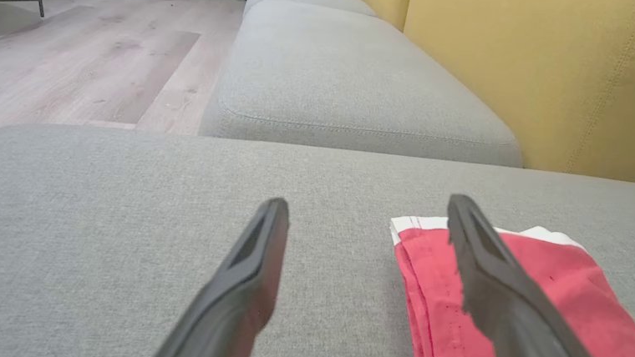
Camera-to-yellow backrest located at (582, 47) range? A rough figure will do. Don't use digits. Six hundred thirty-two millimetres.
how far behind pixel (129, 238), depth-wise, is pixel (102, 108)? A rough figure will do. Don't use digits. One thousand thirty-seven millimetres.
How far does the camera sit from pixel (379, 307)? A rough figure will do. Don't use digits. Two hundred sixty-four millimetres.
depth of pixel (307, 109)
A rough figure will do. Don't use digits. Six hundred forty-nine millimetres.
